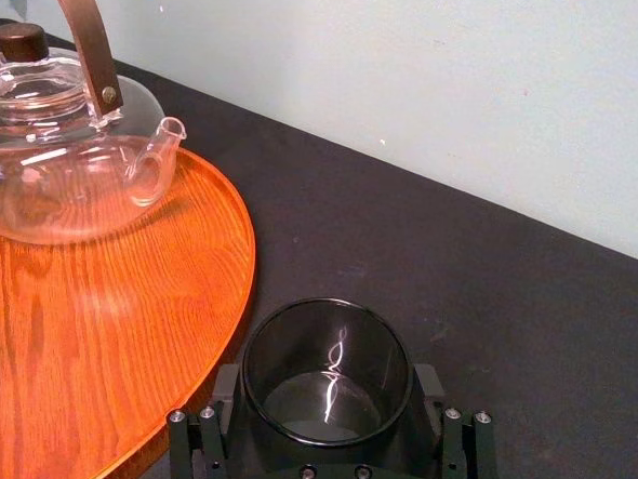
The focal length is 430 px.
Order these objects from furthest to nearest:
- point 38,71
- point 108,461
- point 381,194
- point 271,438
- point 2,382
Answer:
point 381,194 > point 38,71 > point 2,382 > point 108,461 > point 271,438

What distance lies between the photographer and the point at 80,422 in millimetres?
194

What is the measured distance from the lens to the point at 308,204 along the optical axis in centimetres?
33.7

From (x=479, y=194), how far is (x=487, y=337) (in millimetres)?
157

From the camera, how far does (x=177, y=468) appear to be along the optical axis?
0.446 feet

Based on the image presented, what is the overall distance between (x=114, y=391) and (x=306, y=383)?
0.096 metres

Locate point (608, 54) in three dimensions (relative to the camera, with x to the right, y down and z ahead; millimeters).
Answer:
(178, -114, 265)

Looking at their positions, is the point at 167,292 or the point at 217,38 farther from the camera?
the point at 217,38

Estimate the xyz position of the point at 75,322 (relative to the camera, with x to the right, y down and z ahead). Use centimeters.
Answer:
(-13.9, 4.7, 23.7)

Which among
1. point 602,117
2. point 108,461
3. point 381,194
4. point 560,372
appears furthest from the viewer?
point 381,194

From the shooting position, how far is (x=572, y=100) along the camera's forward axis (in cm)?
28.9

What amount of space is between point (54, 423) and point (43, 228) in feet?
0.417

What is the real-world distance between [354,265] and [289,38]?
0.236 metres

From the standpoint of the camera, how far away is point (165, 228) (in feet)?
0.990

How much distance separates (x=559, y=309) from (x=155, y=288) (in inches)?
9.92

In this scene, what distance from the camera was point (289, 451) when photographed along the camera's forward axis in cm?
15.3

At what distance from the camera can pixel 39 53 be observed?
0.253 metres

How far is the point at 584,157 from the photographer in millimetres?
302

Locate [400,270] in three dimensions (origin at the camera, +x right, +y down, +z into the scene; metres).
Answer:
(0.055, 0.021, 0.286)

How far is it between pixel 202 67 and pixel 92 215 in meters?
0.280

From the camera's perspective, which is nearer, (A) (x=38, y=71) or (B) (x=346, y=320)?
(B) (x=346, y=320)

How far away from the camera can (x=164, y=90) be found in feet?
1.641

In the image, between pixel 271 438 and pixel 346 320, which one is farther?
pixel 346 320
